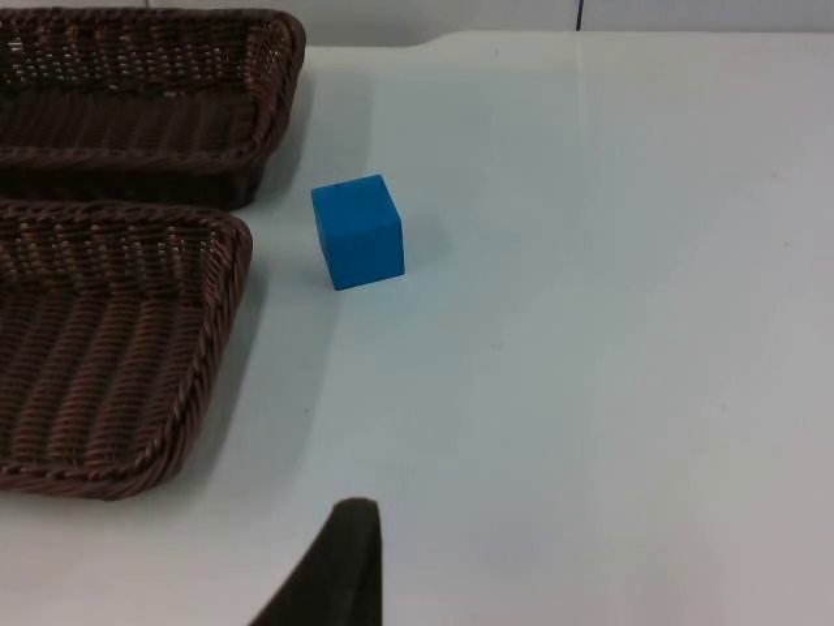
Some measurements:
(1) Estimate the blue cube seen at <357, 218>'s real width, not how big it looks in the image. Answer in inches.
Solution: 2.1 in.
